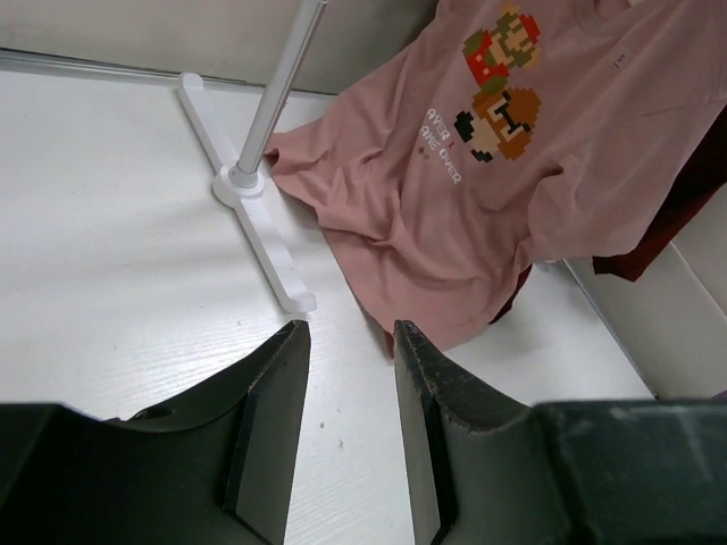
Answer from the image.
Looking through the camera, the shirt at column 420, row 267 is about 0.606 m away.
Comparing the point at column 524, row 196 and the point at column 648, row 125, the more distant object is the point at column 524, row 196.
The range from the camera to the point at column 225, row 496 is 0.065 m.
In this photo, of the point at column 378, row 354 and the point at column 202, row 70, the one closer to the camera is the point at column 378, row 354.
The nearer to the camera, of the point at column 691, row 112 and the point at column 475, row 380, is the point at column 475, row 380.
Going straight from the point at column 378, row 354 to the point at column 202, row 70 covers 0.485 m.
